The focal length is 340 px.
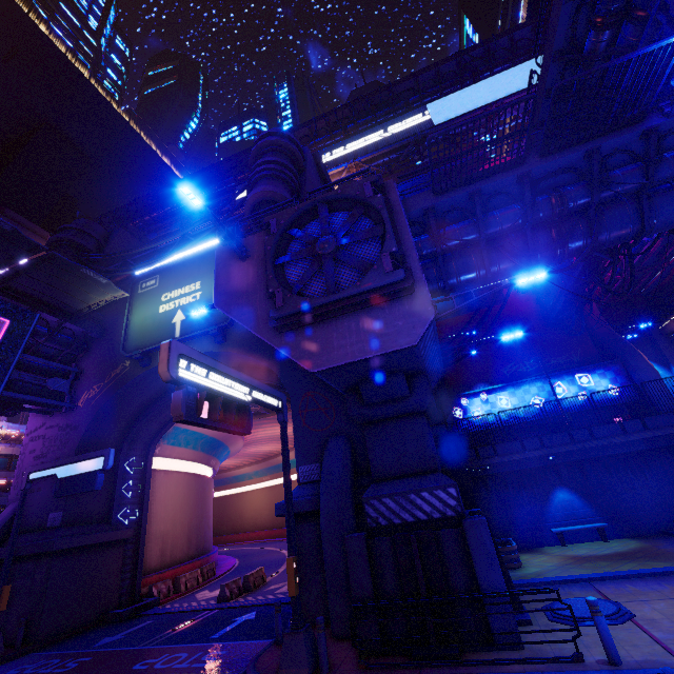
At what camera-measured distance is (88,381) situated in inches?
803

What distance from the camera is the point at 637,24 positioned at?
1187cm

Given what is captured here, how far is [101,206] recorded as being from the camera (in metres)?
76.9

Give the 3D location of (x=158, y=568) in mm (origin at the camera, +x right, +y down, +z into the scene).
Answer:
(-11827, 15316, 22328)

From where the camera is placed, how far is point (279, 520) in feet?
172

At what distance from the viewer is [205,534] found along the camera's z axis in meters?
29.8

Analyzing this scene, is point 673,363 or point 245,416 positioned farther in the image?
point 673,363

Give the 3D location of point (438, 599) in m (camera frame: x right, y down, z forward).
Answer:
(2.43, 6.28, 8.05)

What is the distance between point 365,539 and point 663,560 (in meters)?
11.4

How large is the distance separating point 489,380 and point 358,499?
19.5 meters

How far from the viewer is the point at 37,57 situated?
182 feet

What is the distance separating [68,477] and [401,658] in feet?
51.0

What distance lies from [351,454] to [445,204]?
9799 mm

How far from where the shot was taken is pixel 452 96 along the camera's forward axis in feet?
127

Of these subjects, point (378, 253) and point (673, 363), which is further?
point (673, 363)

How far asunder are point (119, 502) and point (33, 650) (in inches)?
260

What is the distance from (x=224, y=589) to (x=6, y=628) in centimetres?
948

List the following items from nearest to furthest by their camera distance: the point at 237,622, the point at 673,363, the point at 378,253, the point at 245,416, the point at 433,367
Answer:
1. the point at 245,416
2. the point at 378,253
3. the point at 433,367
4. the point at 237,622
5. the point at 673,363

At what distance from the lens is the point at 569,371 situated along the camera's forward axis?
998 inches

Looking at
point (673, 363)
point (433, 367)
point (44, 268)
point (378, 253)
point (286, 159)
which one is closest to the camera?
point (378, 253)

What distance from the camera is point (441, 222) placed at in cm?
1166

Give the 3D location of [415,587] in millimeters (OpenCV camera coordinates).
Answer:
(2081, 6633, 8938)

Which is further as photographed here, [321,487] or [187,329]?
[187,329]
